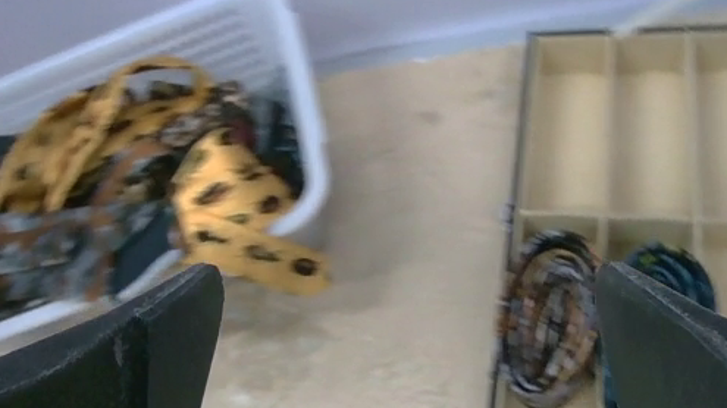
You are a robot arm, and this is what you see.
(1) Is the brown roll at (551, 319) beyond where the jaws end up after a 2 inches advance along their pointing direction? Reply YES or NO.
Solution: YES
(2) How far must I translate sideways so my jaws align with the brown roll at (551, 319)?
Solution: Right: 8.8 centimeters
